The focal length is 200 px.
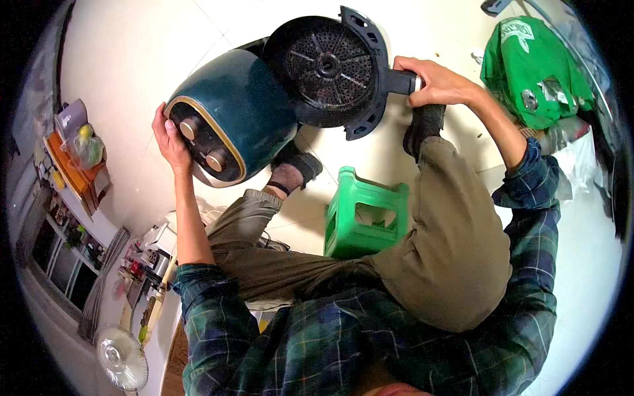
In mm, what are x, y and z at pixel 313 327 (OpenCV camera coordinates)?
(-6, 175, 221)

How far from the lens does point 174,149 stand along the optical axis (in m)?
0.297

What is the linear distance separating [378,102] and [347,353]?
1.132ft

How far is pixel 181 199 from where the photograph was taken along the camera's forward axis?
31.7 cm

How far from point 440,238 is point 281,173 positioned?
49.3cm

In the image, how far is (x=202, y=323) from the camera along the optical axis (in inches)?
7.89

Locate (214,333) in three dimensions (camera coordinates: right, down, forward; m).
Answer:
(-0.136, 0.184, 0.193)

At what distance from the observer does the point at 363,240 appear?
21.33 inches

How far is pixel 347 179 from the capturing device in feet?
2.161

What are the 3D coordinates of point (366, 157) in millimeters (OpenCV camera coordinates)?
(170, -125, 690)

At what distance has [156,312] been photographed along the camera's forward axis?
0.766 meters

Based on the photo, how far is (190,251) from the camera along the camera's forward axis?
296mm

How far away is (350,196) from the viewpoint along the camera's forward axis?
0.612 meters

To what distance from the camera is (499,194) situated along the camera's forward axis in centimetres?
23.6
